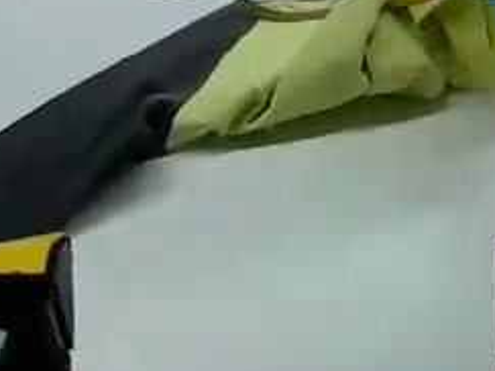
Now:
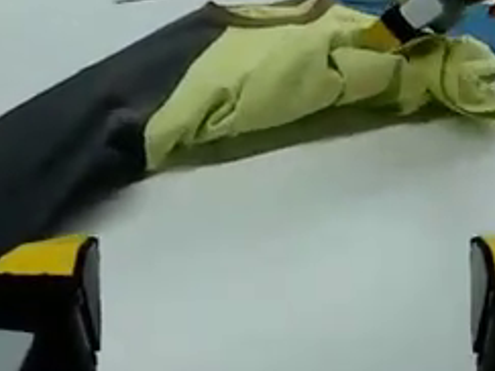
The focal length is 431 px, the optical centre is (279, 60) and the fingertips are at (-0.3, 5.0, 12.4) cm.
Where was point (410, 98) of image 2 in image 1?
[435, 90]
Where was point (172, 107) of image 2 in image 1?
[204, 96]
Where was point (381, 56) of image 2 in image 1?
[409, 45]
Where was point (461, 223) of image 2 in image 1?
[482, 215]
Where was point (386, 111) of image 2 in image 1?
[412, 102]
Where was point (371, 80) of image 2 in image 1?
[399, 72]
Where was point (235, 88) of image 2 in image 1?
[267, 84]
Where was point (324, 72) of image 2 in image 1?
[354, 62]
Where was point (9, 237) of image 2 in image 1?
[35, 221]
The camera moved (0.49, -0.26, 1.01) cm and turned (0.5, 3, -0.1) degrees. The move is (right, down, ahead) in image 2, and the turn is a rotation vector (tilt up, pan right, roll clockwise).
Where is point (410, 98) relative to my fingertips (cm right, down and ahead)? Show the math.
Same point in image 1: (435, 90)
Lens distortion: small
Without the rotation = (435, 90) rotated by (-0.5, -3, 0.1) degrees = (410, 93)
Parallax in y = 93 - 98 = -5 px, too small to triangulate
Depth ≈ 29.3 cm
Right of the camera ≈ 9.2 cm
Down from the camera ≈ 2.7 cm
From the fingertips = (right, down, depth) - fingertips = (9.2, 2.7, 29.3) - (-0.3, 5.0, 12.4) = (9.5, -2.3, 16.9) cm
Would closing now pinch that exact spot? no
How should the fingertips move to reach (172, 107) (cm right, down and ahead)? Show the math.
Same point in image 1: (204, 96)
Lens distortion: small
Without the rotation = (204, 96) rotated by (-0.5, -3, 0.1) degrees = (180, 100)
Parallax in x = 180 - 172 = 8 px, too small to triangulate
Depth ≈ 27.4 cm
Right of the camera ≈ -7.0 cm
Down from the camera ≈ 3.0 cm
From the fingertips = (right, down, depth) - fingertips = (-7.0, 3.0, 27.4) - (-0.3, 5.0, 12.4) = (-6.7, -2.0, 15.0) cm
Would closing now pinch that exact spot? no
